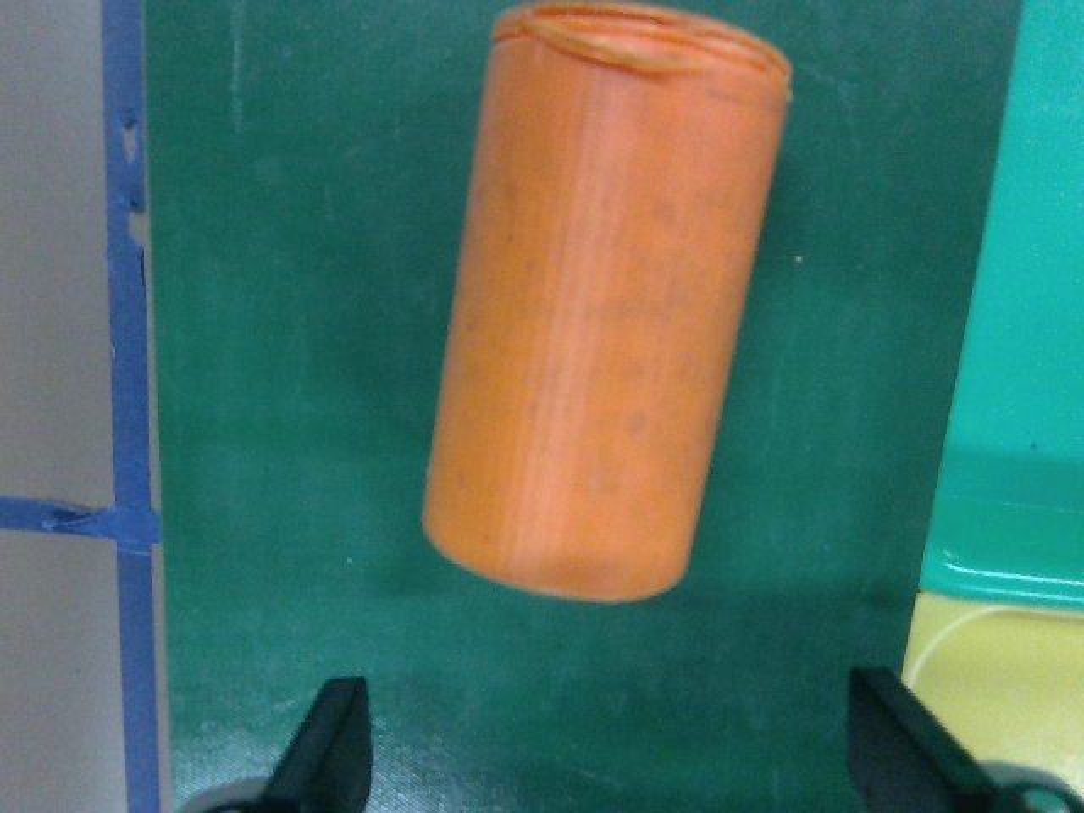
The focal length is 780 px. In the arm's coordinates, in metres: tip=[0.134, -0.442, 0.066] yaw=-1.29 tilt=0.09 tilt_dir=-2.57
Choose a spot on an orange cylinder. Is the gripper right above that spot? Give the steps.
Orange cylinder: pixel (600, 322)
Spot straight below the gripper: (604, 690)
Offset right in the picture ≈ -0.004 m
Offset up in the picture ≈ 0.078 m
Picture right, in the arm's axes = (cos(yaw), sin(yaw)) = (cos(-1.29), sin(-1.29)) = (0.277, -0.961)
Picture up, in the arm's axes = (-sin(yaw), cos(yaw)) = (0.961, 0.277)
Move = offset right × picture right + offset up × picture up = -0.004 × (0.277, -0.961) + 0.078 × (0.961, 0.277) = (0.074, 0.025) m
New position = tip + move = (0.134, -0.442) + (0.074, 0.025) = (0.208, -0.417) m
Distance to move = √(0.074² + 0.025²) = 0.078 m
Lined up (within 0.02 m)? 0.078 ≥ 0.02, so no
